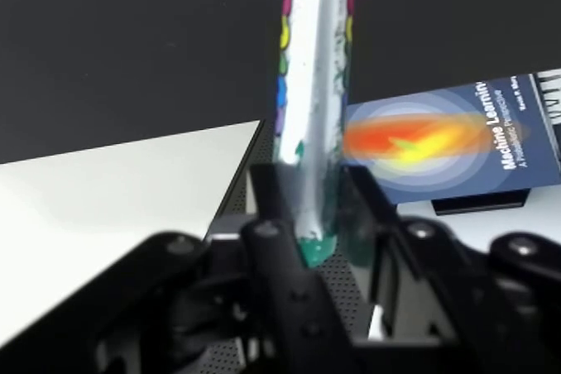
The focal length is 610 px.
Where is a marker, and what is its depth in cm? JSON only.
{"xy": [304, 130], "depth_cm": 16.1}
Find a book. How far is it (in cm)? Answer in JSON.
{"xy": [455, 142], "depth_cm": 69.7}
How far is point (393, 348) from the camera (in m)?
0.095
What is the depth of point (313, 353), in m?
0.084
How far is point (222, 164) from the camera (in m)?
1.168
